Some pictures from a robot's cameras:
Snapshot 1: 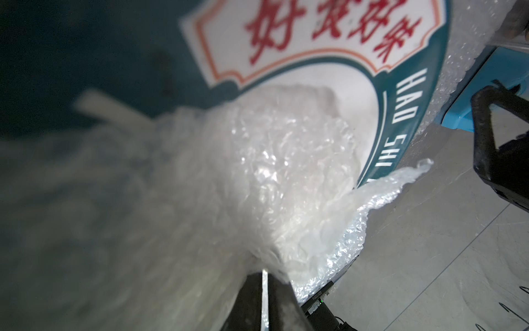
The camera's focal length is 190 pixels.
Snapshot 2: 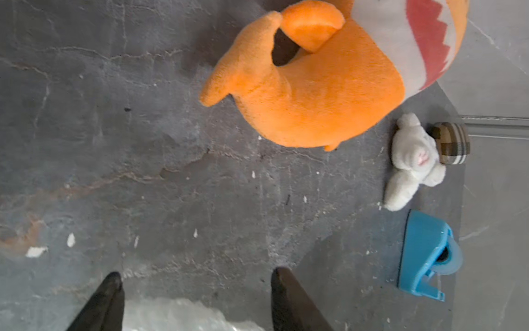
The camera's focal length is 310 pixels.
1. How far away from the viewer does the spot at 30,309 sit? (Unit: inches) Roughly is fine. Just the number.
5
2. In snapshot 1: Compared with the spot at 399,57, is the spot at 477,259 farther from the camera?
Yes
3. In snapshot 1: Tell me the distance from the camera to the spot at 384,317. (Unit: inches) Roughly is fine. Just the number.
24
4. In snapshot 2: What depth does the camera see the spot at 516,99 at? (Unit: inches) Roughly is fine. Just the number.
26
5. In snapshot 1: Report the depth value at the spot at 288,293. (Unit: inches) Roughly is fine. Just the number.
3
